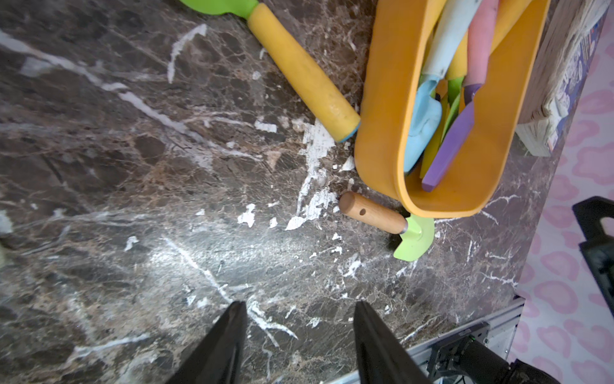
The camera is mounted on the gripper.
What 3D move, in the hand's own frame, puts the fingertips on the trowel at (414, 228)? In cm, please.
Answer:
14.0 right, 6.7 down and 15.1 forward
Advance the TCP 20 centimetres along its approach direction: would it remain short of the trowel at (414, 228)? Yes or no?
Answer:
no
